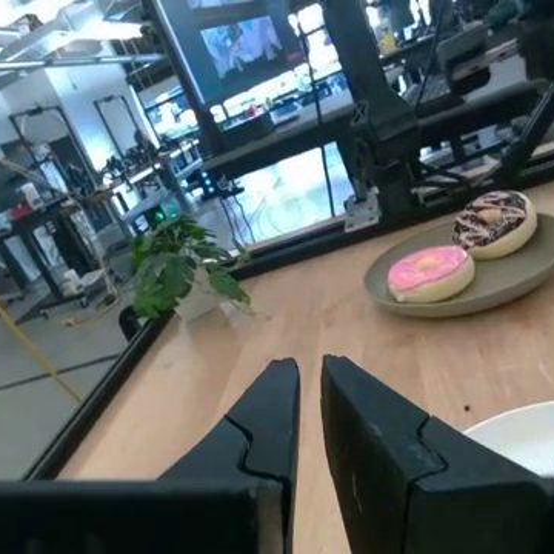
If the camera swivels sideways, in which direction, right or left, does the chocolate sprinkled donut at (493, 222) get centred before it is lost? Right.
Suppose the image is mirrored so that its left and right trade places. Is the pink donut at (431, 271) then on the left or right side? Left.
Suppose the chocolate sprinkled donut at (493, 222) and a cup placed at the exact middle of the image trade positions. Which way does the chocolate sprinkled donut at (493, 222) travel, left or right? Left.
